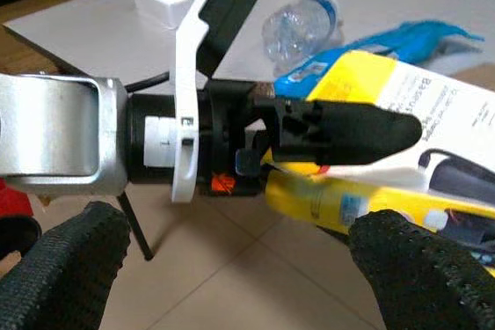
If a flash went off at the camera, which object would its light reach last, the package at [441, 182] or the bottle at [297, 31]? Answer: The bottle.
Stretching a string straight from the camera to each, which of the package at [441, 182] or the blue packet at [410, 43] needs less string? Answer: The package.
Does nudging the bottle at [297, 31] on its left side, as the camera sees it, move it closer or farther, relative to the package at [441, 182]? Answer: Closer.
Turning the image 90 degrees clockwise, in which half would the blue packet at [410, 43] land, bottom or top? Answer: Bottom.
Compared with the spot now at the image centre, does the package at [441, 182] slip out of the picture later or earlier when the camera turns left? Answer: Earlier.
Which side of the bottle at [297, 31], left or right, should a spoon go if it must sit between the bottle at [297, 31] and the blue packet at [410, 43] in the picture? Answer: Right.
